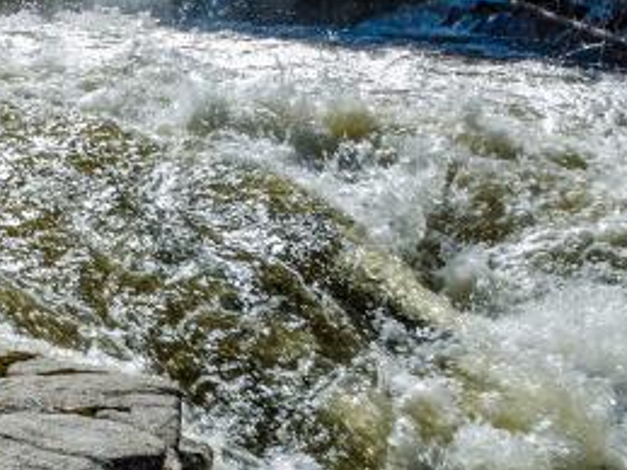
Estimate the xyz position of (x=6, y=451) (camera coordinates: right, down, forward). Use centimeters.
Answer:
(-68, 48, 252)

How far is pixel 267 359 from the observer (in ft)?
18.6

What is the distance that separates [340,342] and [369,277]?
81 centimetres

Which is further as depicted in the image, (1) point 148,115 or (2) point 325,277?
(1) point 148,115

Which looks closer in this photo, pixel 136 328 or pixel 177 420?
pixel 177 420

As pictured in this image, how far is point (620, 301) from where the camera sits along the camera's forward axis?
6899 mm

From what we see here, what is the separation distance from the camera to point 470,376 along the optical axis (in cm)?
591

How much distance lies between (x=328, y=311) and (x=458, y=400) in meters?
0.88

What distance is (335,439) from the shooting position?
5241 mm

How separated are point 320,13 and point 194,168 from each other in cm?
1122

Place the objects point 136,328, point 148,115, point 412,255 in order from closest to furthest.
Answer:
point 136,328, point 412,255, point 148,115

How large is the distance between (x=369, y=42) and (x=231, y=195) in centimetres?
825

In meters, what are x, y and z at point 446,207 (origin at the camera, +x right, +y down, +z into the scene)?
(0.85, -0.19, 7.95)

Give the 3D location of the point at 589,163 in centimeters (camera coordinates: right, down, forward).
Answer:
(192, -52, 869)

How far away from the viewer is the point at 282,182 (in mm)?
7710

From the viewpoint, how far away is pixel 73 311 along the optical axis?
5594mm

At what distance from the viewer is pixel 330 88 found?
32.9ft

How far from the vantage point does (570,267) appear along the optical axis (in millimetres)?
7353

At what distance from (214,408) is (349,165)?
3604mm

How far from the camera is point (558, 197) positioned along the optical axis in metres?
8.08

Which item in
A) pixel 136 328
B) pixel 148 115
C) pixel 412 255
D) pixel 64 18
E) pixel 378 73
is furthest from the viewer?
pixel 64 18

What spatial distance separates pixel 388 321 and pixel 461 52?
8.54 meters
